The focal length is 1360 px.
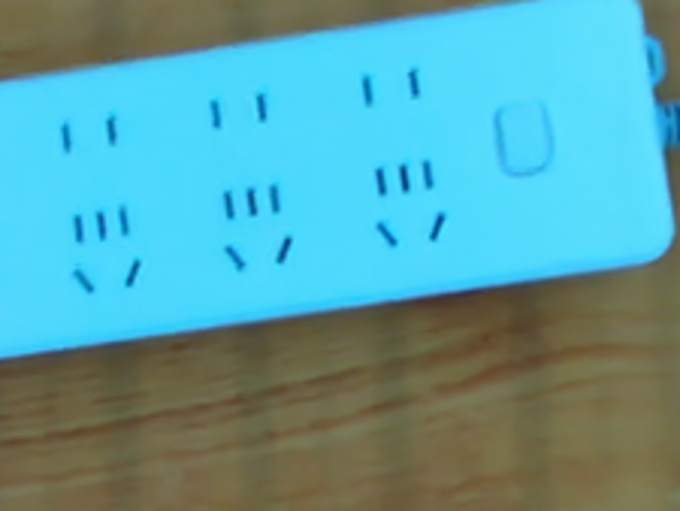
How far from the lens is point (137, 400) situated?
1.285ft

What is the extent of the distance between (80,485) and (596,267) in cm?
15.8

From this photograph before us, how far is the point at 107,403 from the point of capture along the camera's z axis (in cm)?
39.2

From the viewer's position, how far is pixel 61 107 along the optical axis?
1.202 feet

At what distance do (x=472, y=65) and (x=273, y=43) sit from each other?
2.13 inches

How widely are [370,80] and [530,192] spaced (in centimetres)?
5.2

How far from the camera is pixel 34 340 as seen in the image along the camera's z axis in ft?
1.194

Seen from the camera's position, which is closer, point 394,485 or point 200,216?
point 200,216

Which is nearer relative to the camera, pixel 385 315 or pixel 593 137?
pixel 593 137

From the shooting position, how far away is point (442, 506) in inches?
15.41

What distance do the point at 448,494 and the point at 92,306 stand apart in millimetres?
115

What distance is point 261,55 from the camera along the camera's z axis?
0.369 meters

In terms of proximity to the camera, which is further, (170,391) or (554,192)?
(170,391)

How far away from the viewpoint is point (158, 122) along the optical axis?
367 mm

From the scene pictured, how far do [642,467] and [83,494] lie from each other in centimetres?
16.0

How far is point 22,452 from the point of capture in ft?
1.282

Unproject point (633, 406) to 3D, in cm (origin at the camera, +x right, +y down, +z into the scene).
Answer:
(8.3, 4.3, 39.3)

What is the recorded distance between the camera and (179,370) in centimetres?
39.2

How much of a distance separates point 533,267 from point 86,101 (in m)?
0.128

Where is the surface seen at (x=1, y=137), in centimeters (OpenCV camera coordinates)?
(-9.2, -3.2, 36.6)

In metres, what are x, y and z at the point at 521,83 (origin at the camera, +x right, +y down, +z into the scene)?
(0.048, -0.046, 0.368)
